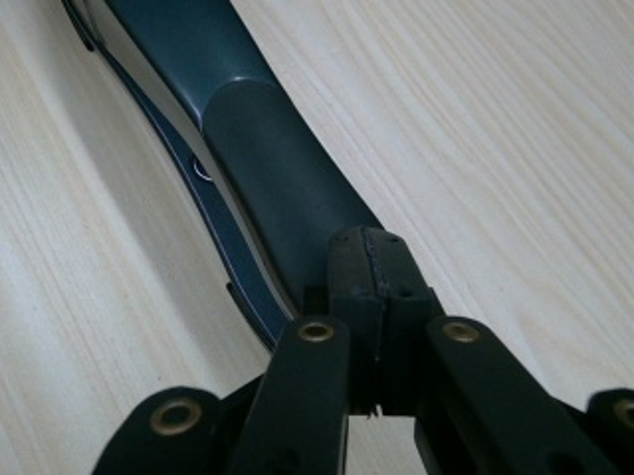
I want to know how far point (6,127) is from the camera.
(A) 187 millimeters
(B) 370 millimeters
(A)

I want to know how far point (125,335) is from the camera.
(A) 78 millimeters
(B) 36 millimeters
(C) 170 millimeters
(C)

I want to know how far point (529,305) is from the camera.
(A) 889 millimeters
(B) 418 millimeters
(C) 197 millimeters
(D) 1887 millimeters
(C)

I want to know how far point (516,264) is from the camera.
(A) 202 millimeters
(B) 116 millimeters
(A)

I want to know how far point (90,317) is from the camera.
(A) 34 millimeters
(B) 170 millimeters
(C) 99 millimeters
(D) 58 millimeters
(B)

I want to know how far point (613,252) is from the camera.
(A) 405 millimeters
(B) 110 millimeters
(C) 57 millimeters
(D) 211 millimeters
(D)

